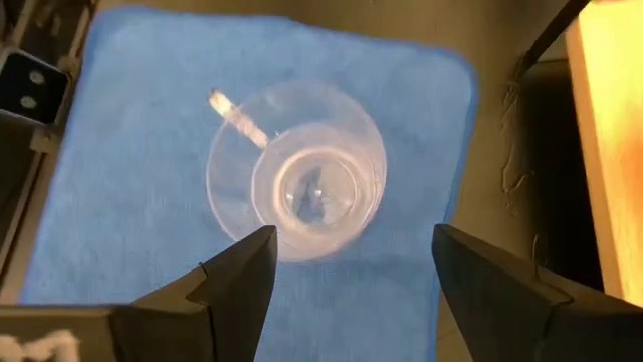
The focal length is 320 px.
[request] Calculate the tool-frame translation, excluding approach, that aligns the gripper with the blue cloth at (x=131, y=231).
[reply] 147 mm left, 58 mm down
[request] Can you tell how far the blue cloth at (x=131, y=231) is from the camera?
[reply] 228 mm
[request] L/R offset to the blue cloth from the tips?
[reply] 147 mm left
